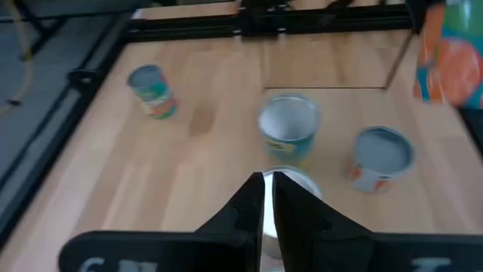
(1) With x set to the silver-topped can near (146, 79)'s center column, would img[:, x:] contain the soup can near (383, 156)'s center?
(A) yes (B) no
Solution: A
(2) The soup can near (383, 156) would fall on which page of a book spread, left or right, if the image is printed mirrored?
(A) right (B) left
Solution: B
(3) Relative to the silver-topped can near (146, 79), is a leftward gripper move in the camera view a move toward or away from it?
(A) away from (B) toward
Solution: B
(4) If the items were listed from top to bottom as they appear in the image, would the silver-topped can near (146, 79) come after the soup can near (383, 156)?
(A) no (B) yes
Solution: A
(5) To make 'the soup can near (383, 156) is ___ the camera than the silver-topped can near (146, 79)' true, which would you put in the blank, closer to or farther from?
(A) closer to (B) farther from
Solution: A
